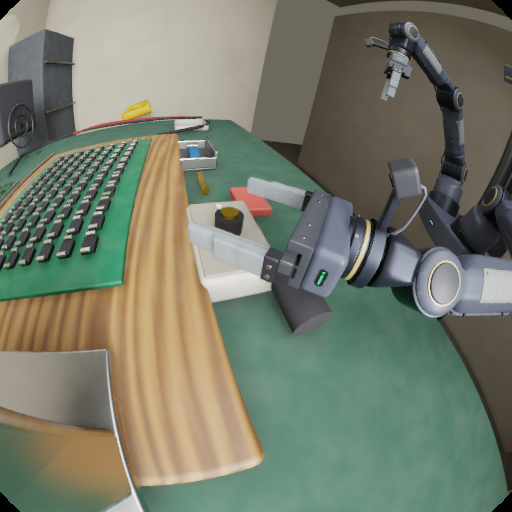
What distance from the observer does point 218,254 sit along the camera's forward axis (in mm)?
170

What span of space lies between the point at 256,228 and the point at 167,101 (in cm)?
200.9

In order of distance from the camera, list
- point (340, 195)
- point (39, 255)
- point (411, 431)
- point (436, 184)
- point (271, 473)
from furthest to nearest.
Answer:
point (340, 195)
point (436, 184)
point (39, 255)
point (411, 431)
point (271, 473)

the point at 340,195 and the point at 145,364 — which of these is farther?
the point at 340,195

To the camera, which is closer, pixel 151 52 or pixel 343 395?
pixel 343 395

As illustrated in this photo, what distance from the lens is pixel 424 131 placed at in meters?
1.09

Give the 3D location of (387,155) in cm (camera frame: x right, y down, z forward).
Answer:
(121.2, -92.7, 151.6)

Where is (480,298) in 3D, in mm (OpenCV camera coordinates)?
(231, 44, 123)

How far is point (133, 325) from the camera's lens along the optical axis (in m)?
0.16

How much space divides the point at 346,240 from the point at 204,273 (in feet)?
0.46

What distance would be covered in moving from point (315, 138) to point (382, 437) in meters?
2.92

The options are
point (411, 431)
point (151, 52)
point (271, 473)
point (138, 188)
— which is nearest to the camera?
point (271, 473)

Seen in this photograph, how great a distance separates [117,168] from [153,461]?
47.3 centimetres

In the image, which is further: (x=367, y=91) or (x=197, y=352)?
(x=367, y=91)

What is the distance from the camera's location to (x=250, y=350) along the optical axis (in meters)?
0.21

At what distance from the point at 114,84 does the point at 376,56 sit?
8.208 feet

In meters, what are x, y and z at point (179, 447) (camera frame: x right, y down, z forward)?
(-0.055, 0.138, 0.099)

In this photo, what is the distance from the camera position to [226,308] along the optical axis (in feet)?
0.78

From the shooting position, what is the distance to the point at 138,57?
3.359 ft

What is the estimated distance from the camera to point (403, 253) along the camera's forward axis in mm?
148

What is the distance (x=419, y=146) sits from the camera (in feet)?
3.89

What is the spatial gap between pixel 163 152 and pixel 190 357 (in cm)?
51.2

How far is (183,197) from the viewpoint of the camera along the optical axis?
32.1 centimetres
